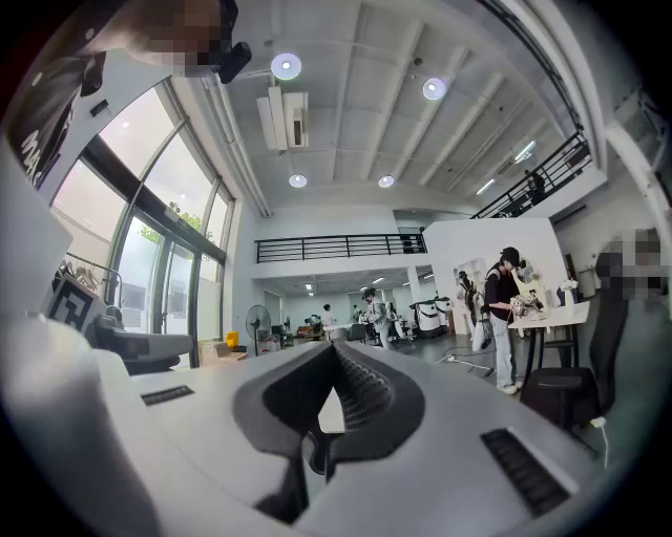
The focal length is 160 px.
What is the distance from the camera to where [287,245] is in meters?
5.062

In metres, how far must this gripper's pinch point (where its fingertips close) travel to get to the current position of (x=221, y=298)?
4.145

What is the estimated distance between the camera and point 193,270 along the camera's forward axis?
2.388 metres

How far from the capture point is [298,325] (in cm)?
780.2

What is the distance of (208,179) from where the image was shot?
9.393 ft

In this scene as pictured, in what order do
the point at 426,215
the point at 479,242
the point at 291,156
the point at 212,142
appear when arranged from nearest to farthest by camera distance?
the point at 212,142 < the point at 479,242 < the point at 291,156 < the point at 426,215

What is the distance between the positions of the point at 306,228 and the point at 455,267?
4.903 metres

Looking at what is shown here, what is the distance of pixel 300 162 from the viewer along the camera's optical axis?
187.35 inches

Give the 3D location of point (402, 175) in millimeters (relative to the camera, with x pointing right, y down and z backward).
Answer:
(2662, -3651, -5791)

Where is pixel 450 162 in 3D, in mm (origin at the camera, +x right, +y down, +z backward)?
(4409, -3993, -4786)

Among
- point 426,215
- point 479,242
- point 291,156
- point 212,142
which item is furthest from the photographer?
point 426,215

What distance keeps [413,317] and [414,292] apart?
3.408 ft

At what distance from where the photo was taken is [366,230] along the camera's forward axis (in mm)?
5572

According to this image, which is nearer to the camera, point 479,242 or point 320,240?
point 479,242

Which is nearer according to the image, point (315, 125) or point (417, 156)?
point (315, 125)

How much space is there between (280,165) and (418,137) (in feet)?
15.184

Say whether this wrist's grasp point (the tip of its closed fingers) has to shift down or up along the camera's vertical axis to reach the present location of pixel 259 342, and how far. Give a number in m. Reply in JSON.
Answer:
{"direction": "down", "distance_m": 2.068}

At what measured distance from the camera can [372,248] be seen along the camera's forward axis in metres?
5.420

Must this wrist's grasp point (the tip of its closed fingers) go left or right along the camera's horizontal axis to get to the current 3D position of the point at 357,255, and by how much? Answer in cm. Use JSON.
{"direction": "right", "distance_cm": 65.0}

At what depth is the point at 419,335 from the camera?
3.999m

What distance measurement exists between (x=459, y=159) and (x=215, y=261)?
28.627ft

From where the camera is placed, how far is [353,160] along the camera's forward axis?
5077mm

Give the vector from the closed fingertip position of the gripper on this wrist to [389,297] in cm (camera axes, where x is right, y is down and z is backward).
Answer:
(289.9, 184.8, -856.7)

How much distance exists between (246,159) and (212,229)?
1829 mm

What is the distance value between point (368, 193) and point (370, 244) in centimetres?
222.3

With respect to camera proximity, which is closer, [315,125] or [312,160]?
[315,125]

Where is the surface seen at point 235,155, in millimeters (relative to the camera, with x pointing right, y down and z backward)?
(-2362, -2503, -2862)
